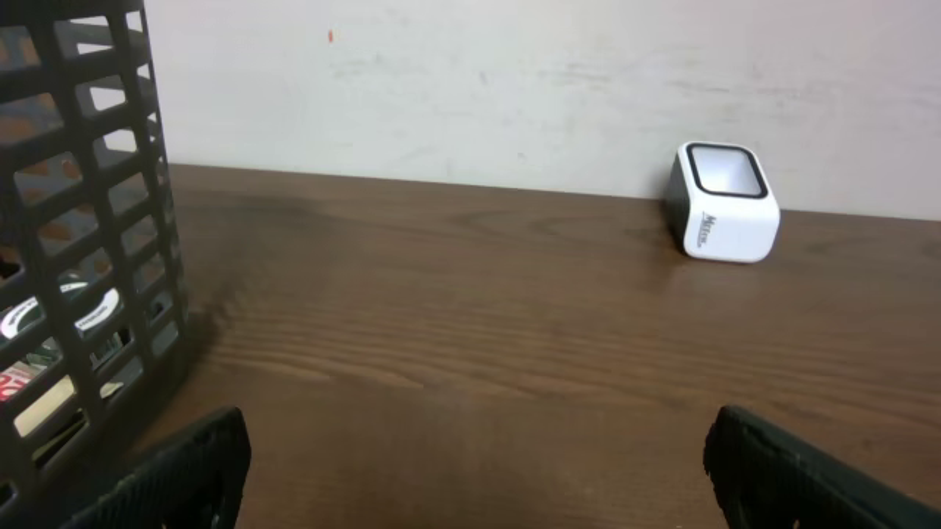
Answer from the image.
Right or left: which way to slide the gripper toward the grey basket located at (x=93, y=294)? left
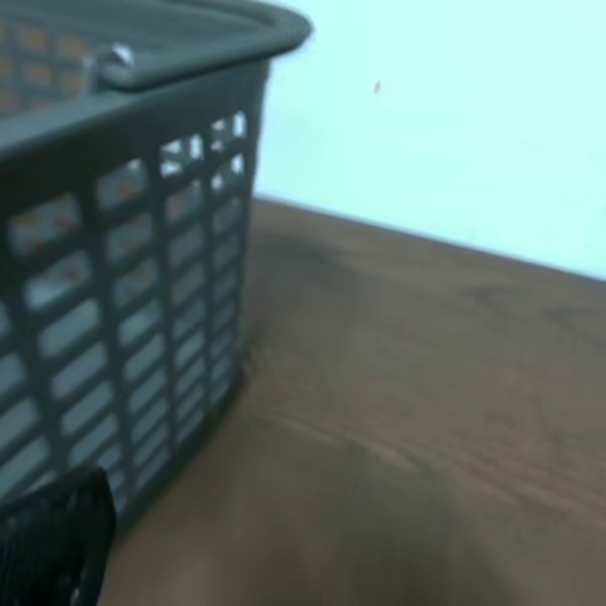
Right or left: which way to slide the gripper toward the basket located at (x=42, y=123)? left
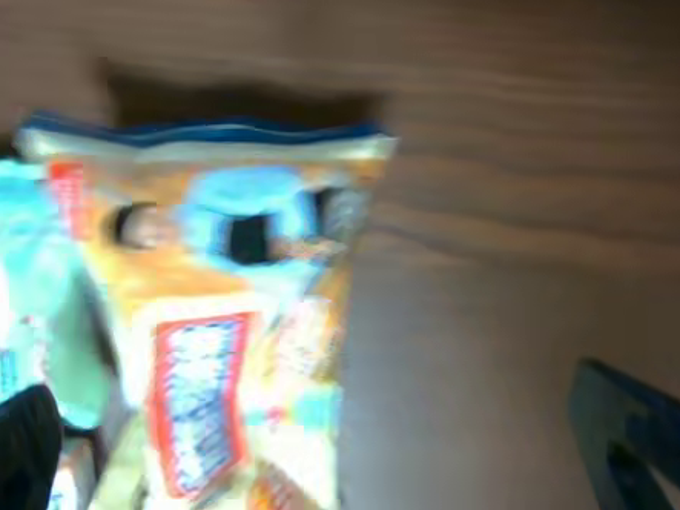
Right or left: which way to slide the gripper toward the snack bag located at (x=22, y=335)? left
